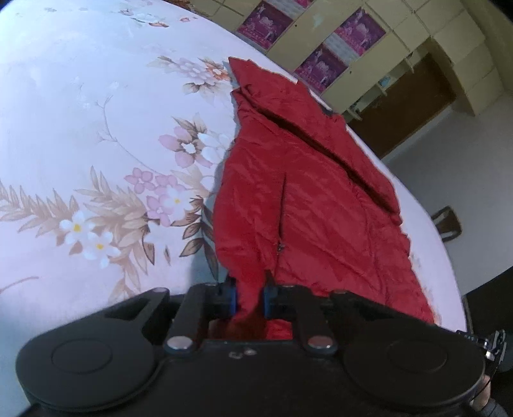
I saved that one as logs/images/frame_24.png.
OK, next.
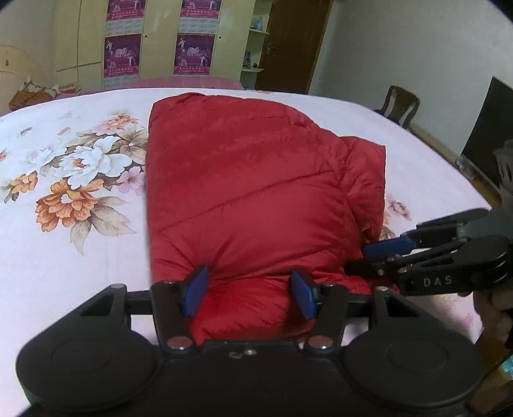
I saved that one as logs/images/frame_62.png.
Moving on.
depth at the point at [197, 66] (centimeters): 215.2
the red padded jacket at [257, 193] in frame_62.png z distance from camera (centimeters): 15.5
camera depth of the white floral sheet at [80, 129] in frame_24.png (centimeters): 12.4
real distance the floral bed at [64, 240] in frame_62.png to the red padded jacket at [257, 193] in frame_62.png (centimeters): 18.3
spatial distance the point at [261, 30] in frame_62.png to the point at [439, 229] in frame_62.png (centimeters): 312.2
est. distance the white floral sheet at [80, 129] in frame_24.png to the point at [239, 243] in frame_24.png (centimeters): 13.4
